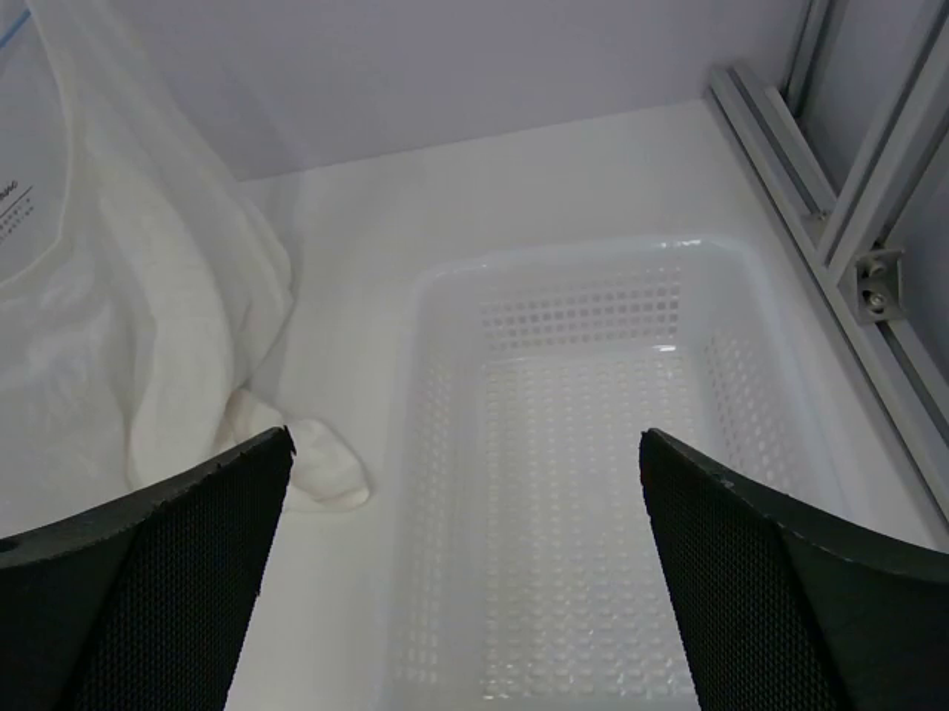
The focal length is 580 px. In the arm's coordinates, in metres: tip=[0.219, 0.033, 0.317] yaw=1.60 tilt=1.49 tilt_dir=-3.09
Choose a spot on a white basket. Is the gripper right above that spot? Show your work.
White basket: pixel (525, 593)
Going straight down, the gripper lands at: (553, 644)
Offset right in the picture ≈ -0.017 m
Offset up in the picture ≈ 0.035 m
Picture right, in the arm's axes = (cos(yaw), sin(yaw)) = (cos(1.60), sin(1.60)) = (-0.029, 1.000)
Picture up, in the arm's axes = (-sin(yaw), cos(yaw)) = (-1.000, -0.029)
Move = offset right × picture right + offset up × picture up = -0.017 × (-0.029, 1.000) + 0.035 × (-1.000, -0.029) = (-0.035, -0.018) m
Target = tip + move = (0.219, 0.033) + (-0.035, -0.018) = (0.184, 0.015) m
Length of the move = √((-0.035)² + (-0.018)²) = 0.039 m
Lined up (within 0.02 m)? 0.039 ≥ 0.02, so no
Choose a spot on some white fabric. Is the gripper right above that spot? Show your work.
White fabric: pixel (140, 322)
Going straight down, the gripper lands at: (553, 644)
Offset right in the picture ≈ -0.316 m
Offset up in the picture ≈ 0.234 m
Picture right, in the arm's axes = (cos(yaw), sin(yaw)) = (cos(1.60), sin(1.60)) = (-0.029, 1.000)
Picture up, in the arm's axes = (-sin(yaw), cos(yaw)) = (-1.000, -0.029)
Move = offset right × picture right + offset up × picture up = -0.316 × (-0.029, 1.000) + 0.234 × (-1.000, -0.029) = (-0.225, -0.323) m
Target = tip + move = (0.219, 0.033) + (-0.225, -0.323) = (-0.006, -0.290) m
Length of the move = √((-0.225)² + (-0.323)²) = 0.394 m
Lined up (within 0.02 m)? 0.394 ≥ 0.02, so no
